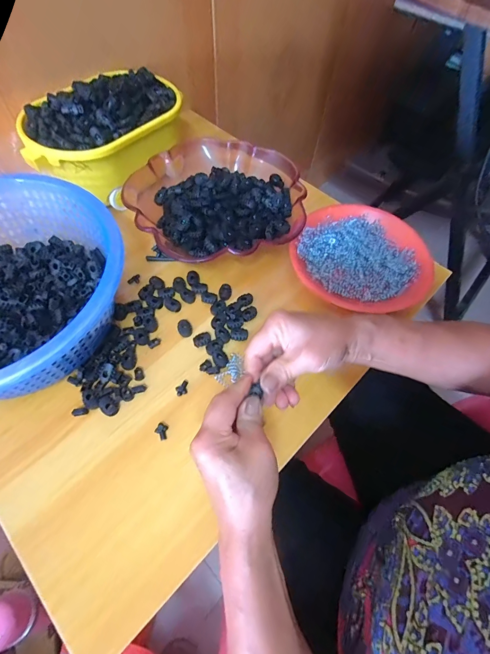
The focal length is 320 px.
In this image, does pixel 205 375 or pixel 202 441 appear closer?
pixel 202 441

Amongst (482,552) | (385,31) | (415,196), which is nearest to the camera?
(482,552)

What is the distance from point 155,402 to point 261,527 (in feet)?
0.579

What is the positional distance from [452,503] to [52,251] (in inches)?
19.63

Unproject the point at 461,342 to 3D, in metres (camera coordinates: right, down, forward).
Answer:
(0.207, 0.015, 0.304)

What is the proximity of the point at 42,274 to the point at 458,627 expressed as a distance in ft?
1.571

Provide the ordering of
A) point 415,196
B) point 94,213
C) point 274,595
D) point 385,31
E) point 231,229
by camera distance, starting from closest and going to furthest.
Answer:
point 274,595 → point 94,213 → point 231,229 → point 385,31 → point 415,196

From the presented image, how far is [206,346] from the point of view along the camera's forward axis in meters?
0.389

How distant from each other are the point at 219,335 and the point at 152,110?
1.138 ft

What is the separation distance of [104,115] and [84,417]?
0.389m

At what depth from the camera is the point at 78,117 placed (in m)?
0.414

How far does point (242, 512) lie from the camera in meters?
0.232

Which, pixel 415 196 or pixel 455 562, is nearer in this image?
pixel 455 562

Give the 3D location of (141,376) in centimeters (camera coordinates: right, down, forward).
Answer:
(-12.0, 5.8, 36.9)

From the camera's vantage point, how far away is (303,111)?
1216 millimetres

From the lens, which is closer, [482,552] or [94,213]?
[482,552]

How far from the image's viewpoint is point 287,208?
0.449 m

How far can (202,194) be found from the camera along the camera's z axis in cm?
44.3

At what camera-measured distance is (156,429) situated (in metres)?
0.340

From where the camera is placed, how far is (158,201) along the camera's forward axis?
480 millimetres

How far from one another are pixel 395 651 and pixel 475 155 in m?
1.293

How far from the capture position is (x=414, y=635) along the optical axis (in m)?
0.181

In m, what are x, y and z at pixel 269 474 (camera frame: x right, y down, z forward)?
(0.019, 0.115, 0.249)
